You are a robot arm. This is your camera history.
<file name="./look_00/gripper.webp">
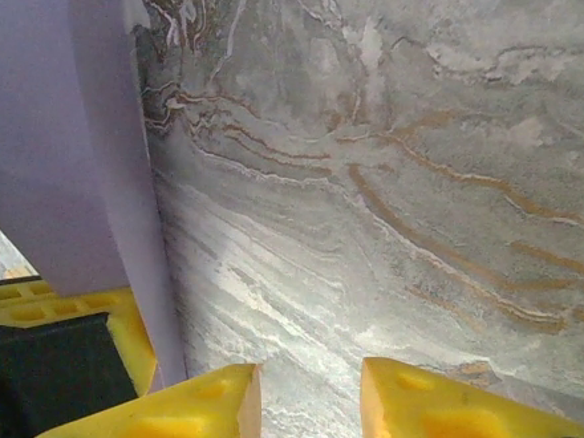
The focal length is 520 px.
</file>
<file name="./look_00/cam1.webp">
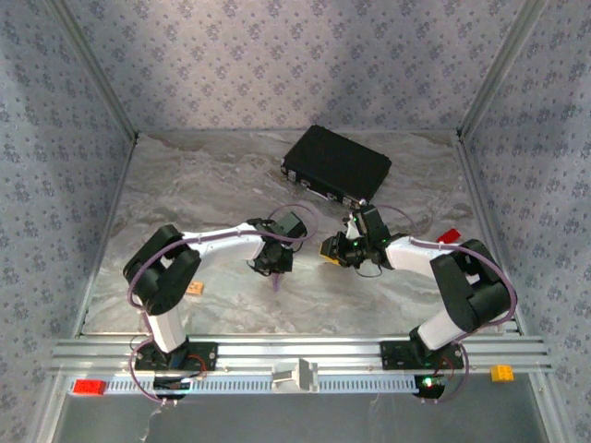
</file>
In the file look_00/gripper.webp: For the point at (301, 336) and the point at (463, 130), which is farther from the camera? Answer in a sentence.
The point at (301, 336) lies farther out.
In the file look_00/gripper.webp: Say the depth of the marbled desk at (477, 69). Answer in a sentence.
Its depth is about 8.7 centimetres.
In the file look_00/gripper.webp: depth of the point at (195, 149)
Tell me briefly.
Estimated at 16.7 centimetres.
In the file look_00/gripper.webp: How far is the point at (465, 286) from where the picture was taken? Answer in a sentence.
It's roughly 10.3 centimetres from the lens.
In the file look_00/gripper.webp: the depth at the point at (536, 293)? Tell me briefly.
About 9.1 centimetres from the camera.
